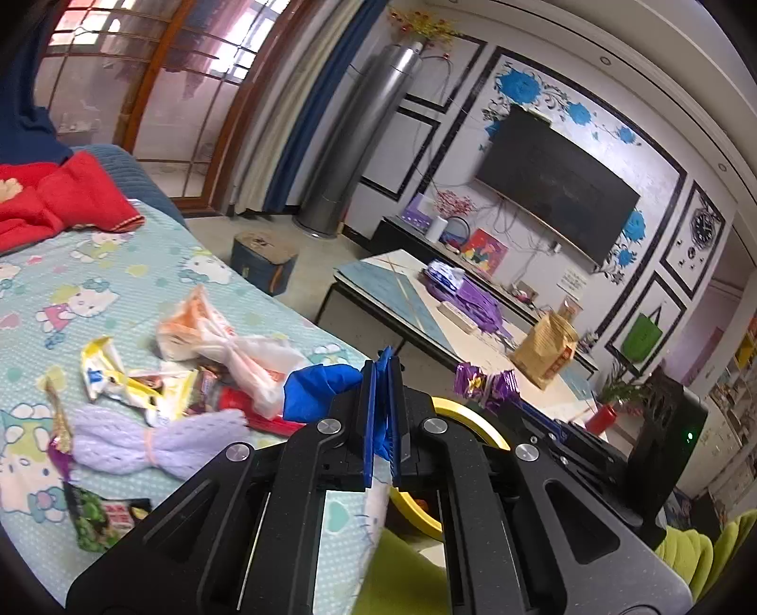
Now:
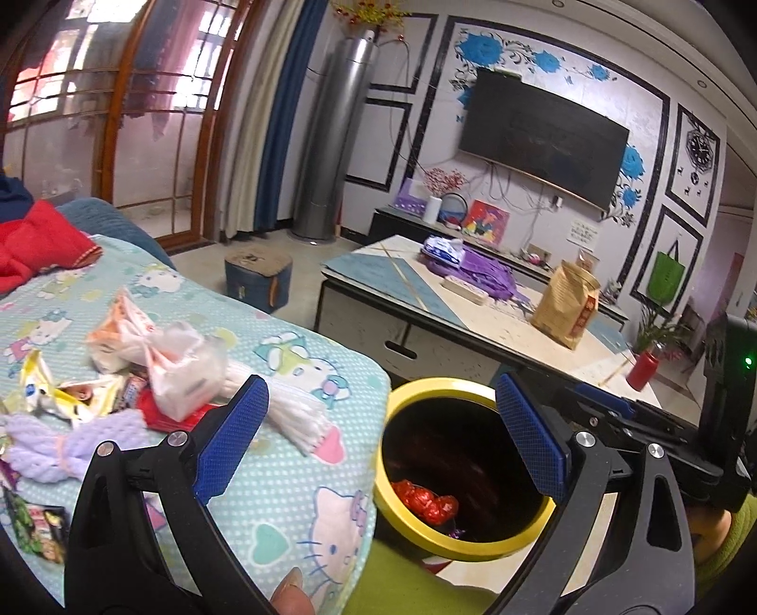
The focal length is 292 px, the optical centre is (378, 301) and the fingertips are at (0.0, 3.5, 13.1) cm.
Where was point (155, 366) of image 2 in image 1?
[253, 373]
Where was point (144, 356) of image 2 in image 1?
[227, 357]
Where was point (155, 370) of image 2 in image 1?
[254, 377]
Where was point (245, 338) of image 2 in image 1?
[299, 344]
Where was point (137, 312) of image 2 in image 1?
[213, 311]
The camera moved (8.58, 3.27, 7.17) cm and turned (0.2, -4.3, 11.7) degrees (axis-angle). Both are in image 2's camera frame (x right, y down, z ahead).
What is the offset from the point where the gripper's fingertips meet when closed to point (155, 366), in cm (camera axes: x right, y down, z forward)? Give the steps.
In image 1: (253, 373)
Lens distortion: too large to triangulate
Depth by eye: about 15.8 cm
Right of the camera: about -15.7 cm
Down from the camera: about 4.6 cm
Offset = (right, down, depth) - fingertips = (-15.7, 4.6, 15.8) - (0.0, 3.5, 13.1) = (-15.7, 1.1, 2.7) cm
Is that point where the fingertips would close? no
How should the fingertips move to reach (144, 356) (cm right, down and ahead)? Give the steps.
In image 1: (227, 357)
Lens distortion: too large to triangulate
Depth by eye: about 18.4 cm
Right of the camera: about -19.7 cm
Down from the camera: about 4.7 cm
Offset = (right, down, depth) - fingertips = (-19.7, 4.7, 18.4) - (0.0, 3.5, 13.1) = (-19.7, 1.2, 5.3) cm
Is that point where the fingertips would close? no
